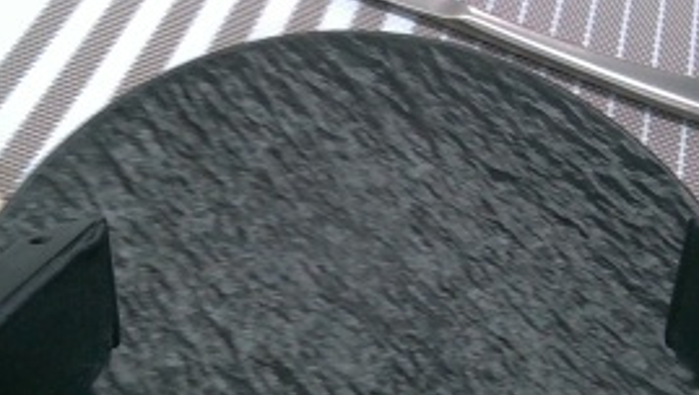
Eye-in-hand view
> what is distance between the slate plate at <385, 281> and the knife at <463, 14>
4.4 in
> Which is further off, the knife at <463, 14> or the slate plate at <385, 281>?
the knife
> Can you tell how far the spot at <323, 391> is from the camera?
5.7 in
